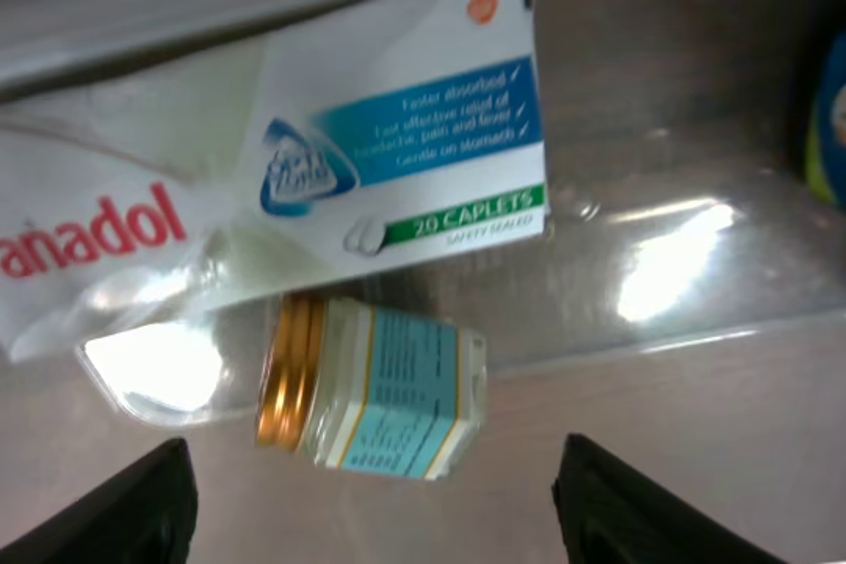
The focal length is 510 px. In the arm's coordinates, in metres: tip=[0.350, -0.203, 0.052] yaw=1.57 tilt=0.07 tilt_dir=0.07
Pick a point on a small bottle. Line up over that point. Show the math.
Small bottle: pixel (373, 381)
Going straight down, the gripper lands at: (377, 391)
Gap right in the picture ≈ -0.001 m
Gap up in the picture ≈ 0.001 m
Picture right, in the arm's axes = (cos(yaw), sin(yaw)) = (cos(1.57), sin(1.57)) = (0.001, 1.000)
Picture up, in the arm's axes = (-sin(yaw), cos(yaw)) = (-1.000, 0.001)
Move = gap right * picture right + gap up * picture up = -0.001 * (0.001, 1.000) + 0.001 * (-1.000, 0.001) = (-0.001, -0.001) m
Goal = tip + move = (0.350, -0.203) + (-0.001, -0.001) = (0.349, -0.204) m
Distance to move = sqrt((-0.001)^2 + (-0.001)^2) = 0.001 m
Already lined up (within 0.02 m)? 0.001 < 0.02, so yes
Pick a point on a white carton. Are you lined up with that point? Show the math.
White carton: pixel (310, 157)
Going straight down, the gripper lands at: (377, 391)
Gap right in the picture ≈ -0.012 m
Gap up in the picture ≈ 0.051 m
Picture right, in the arm's axes = (cos(yaw), sin(yaw)) = (cos(1.57), sin(1.57)) = (0.001, 1.000)
Picture up, in the arm's axes = (-sin(yaw), cos(yaw)) = (-1.000, 0.001)
Move = gap right * picture right + gap up * picture up = -0.012 * (0.001, 1.000) + 0.051 * (-1.000, 0.001) = (-0.051, -0.012) m
Goal = tip + move = (0.350, -0.203) + (-0.051, -0.012) = (0.299, -0.215) m
Distance to move = sqrt((-0.051)^2 + (-0.012)^2) = 0.052 m
Lined up (within 0.02 m)? 0.052 >= 0.02, so no
